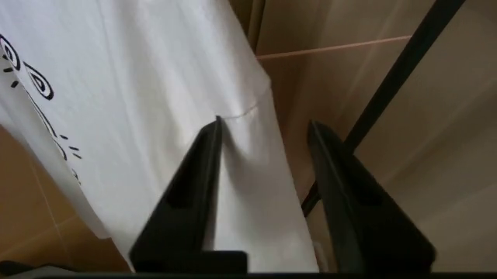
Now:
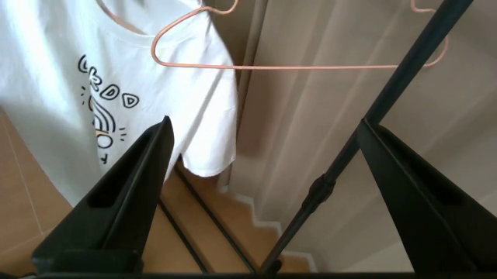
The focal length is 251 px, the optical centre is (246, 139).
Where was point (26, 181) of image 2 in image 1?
[39, 172]
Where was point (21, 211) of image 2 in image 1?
[35, 201]
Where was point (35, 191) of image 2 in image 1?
[47, 181]
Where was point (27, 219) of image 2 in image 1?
[41, 208]
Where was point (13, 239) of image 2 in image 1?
[29, 227]
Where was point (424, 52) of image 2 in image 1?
[437, 18]
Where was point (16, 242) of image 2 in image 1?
[32, 230]
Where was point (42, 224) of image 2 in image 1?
[55, 213]
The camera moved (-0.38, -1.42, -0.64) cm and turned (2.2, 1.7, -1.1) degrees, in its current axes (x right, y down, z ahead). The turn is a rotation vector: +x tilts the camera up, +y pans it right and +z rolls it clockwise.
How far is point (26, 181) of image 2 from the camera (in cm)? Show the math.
Same point in image 1: (39, 172)
Lens distortion: small
Without the rotation = (39, 172) rotated by (-2.2, -1.7, 1.1) degrees = (24, 179)
Shift in x = 24 - 26 = -2 px, too small to triangulate
Depth: about 111.7 cm
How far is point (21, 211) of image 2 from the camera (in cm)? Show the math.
Same point in image 1: (35, 201)
Lens distortion: too large to triangulate
Depth: about 102.7 cm
